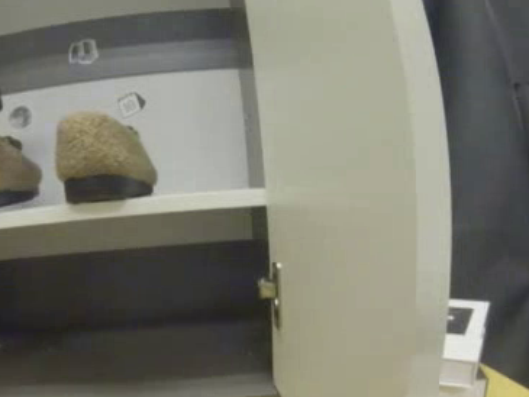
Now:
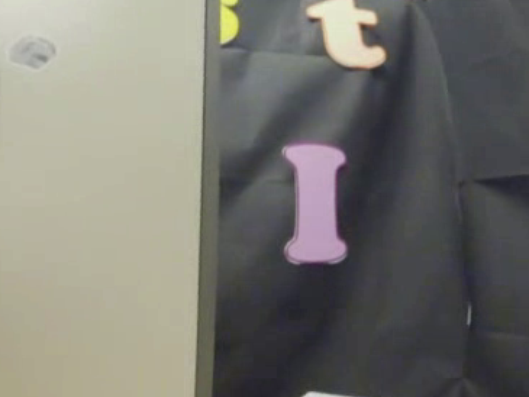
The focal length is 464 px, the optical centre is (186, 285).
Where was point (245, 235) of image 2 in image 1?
hidden
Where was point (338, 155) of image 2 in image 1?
hidden
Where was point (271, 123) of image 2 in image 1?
hidden
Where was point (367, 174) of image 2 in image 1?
hidden
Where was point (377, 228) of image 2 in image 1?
hidden
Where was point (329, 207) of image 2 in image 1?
hidden
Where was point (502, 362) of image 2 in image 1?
out of view
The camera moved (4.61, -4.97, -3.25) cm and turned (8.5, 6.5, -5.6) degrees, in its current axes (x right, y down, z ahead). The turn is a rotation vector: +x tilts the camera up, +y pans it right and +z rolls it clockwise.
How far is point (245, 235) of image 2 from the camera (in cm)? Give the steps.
Same point in image 1: hidden, so can't triangulate
Depth ≈ 95.0 cm
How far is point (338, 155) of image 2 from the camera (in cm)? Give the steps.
Same point in image 1: hidden, so can't triangulate
Depth ≈ 96.3 cm
